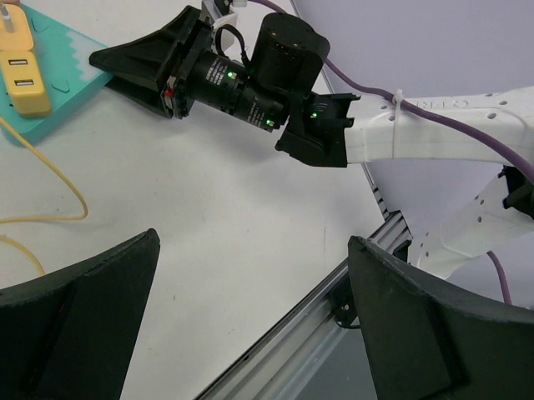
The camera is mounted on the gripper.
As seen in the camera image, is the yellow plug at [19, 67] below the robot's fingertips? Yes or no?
No.
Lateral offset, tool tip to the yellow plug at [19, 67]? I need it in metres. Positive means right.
-0.206
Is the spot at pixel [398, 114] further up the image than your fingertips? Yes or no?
Yes.
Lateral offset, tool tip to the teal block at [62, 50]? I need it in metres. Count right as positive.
-0.203
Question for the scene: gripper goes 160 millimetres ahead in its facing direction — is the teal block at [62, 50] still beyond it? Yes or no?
Yes.
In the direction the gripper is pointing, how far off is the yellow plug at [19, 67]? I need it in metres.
0.179
